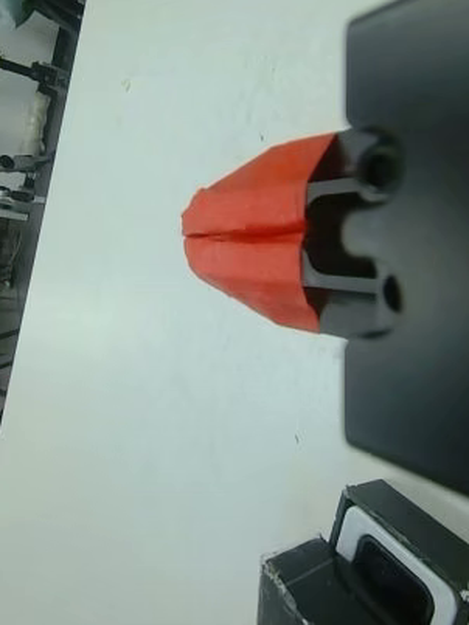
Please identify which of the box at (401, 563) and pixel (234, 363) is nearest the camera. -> The box at (401, 563).
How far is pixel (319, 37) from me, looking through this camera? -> ~21.0 centimetres.
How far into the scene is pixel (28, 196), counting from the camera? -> ~292.5 centimetres.
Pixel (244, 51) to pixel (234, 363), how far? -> ~18.3 centimetres.
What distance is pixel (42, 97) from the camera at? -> ~300.3 centimetres.
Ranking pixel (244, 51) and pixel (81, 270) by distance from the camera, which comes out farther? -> Pixel (81, 270).
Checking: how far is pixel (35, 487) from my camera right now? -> ~52.9 centimetres.
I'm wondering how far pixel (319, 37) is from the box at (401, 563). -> ~21.8 centimetres.
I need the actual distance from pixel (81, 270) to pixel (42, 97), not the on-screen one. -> ~314.5 centimetres.
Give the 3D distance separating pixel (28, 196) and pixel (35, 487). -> ~280.5 centimetres.
